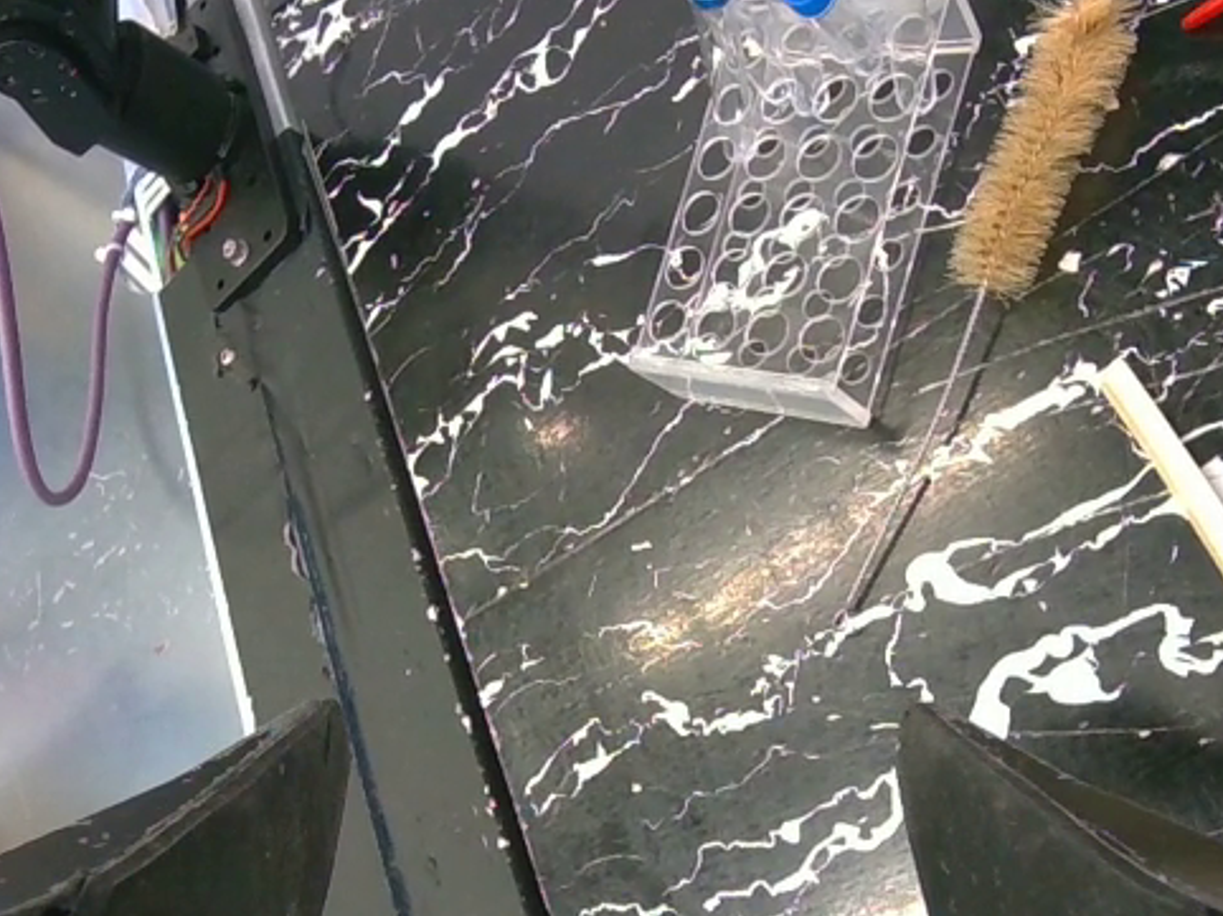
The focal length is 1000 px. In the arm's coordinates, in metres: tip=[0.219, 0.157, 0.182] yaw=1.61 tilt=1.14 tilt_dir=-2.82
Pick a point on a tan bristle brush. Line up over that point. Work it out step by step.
Tan bristle brush: at (1082, 54)
Where the gripper would land: (932, 752)
Offset right in the image: about 0.063 m
Offset up in the image: about 0.194 m
Image right, in the arm's axes = (cos(yaw), sin(yaw)) = (cos(1.61), sin(1.61)) = (-0.039, 0.999)
Image up, in the arm's axes = (-sin(yaw), cos(yaw)) = (-0.999, -0.039)
Move = offset right * image right + offset up * image up = 0.063 * (-0.039, 0.999) + 0.194 * (-0.999, -0.039) = (-0.196, 0.055) m
Goal = tip + move = (0.219, 0.157) + (-0.196, 0.055) = (0.023, 0.212) m
Distance to move = sqrt((-0.196)^2 + 0.055^2) = 0.204 m
Already lined up (within 0.02 m)? 0.204 >= 0.02, so no
